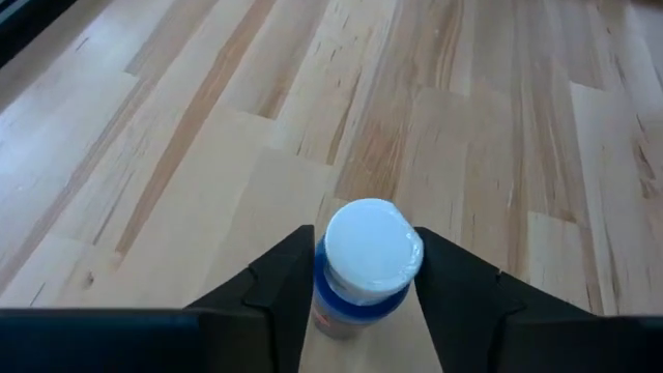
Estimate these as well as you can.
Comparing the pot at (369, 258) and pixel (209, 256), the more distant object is pixel (209, 256).
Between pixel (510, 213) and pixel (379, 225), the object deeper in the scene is pixel (510, 213).
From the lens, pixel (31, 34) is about 236 mm away.
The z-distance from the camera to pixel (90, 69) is 231 mm.
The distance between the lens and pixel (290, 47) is 267 mm.
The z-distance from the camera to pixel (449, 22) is 309 mm.
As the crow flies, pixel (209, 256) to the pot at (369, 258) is 121 mm.
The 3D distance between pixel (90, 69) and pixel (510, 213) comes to 301 mm.
